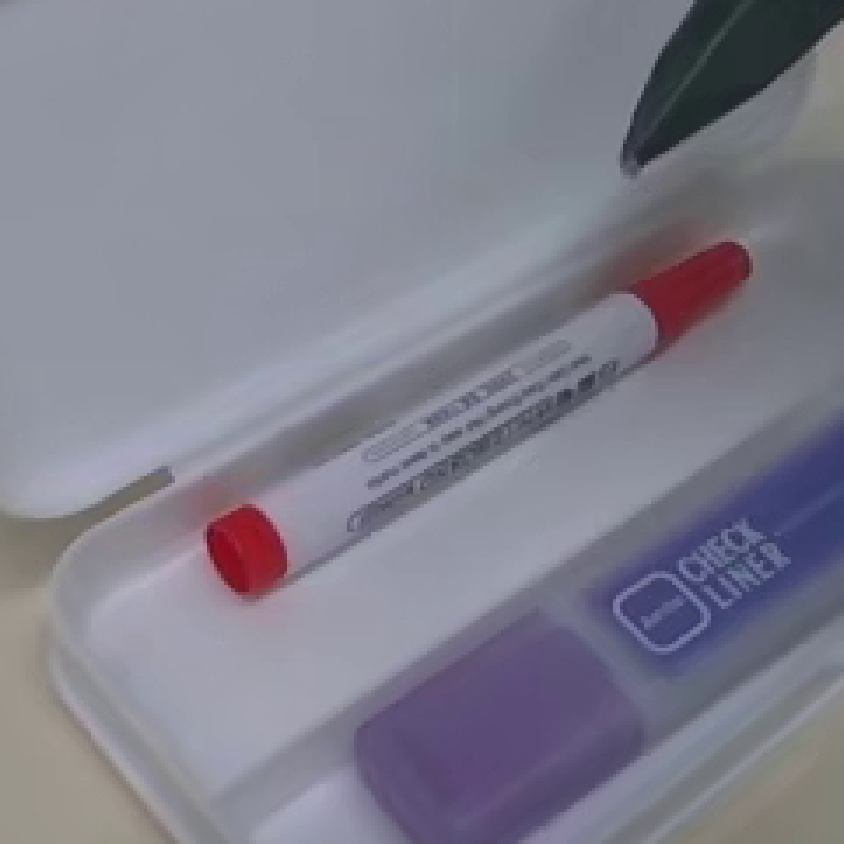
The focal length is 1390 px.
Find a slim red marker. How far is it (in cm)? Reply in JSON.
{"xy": [530, 390], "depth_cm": 24.3}
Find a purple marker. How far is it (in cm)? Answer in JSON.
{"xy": [569, 691], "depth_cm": 19.7}
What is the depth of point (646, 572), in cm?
20.9
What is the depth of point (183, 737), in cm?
20.4
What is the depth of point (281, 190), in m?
0.215
